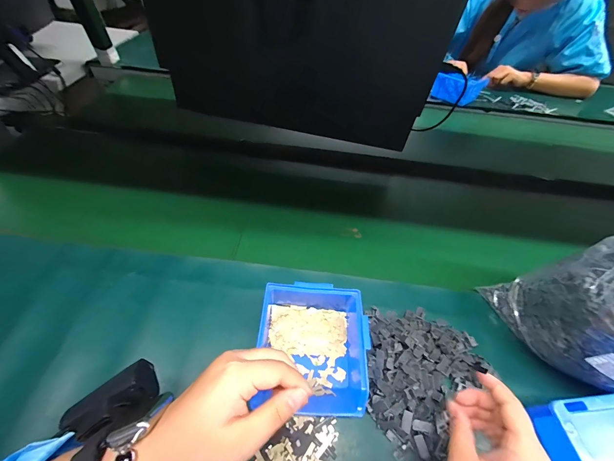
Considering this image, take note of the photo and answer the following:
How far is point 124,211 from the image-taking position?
48.2 centimetres

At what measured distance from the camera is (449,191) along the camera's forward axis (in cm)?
62.3

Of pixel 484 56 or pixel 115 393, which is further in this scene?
pixel 484 56

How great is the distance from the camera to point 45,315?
36.2 centimetres

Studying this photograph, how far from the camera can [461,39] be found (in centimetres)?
110.1

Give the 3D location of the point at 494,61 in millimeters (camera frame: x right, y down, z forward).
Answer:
(740, -666, 1085)

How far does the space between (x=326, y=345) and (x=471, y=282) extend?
0.27m

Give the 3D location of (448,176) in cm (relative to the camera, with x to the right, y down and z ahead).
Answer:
(31.7, -12.2, 61.6)

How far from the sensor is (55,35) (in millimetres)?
812

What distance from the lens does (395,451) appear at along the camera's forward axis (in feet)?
1.01

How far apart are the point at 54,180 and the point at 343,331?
2.246 ft

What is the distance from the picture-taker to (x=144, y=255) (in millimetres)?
420

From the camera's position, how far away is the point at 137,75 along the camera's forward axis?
0.84 meters

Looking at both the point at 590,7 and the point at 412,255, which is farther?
the point at 590,7

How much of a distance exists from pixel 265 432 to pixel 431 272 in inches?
14.94

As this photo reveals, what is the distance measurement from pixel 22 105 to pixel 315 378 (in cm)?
91.2

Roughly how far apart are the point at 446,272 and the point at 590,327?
19.7 cm

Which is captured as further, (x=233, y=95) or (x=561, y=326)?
(x=233, y=95)

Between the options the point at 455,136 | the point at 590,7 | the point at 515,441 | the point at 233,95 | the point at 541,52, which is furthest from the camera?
the point at 541,52

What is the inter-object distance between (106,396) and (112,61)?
991 millimetres

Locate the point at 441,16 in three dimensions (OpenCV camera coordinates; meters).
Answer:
(0.220, -0.349, 0.448)

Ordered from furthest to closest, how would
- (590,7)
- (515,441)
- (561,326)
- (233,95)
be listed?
(590,7)
(233,95)
(561,326)
(515,441)

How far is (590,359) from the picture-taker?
11.78 inches
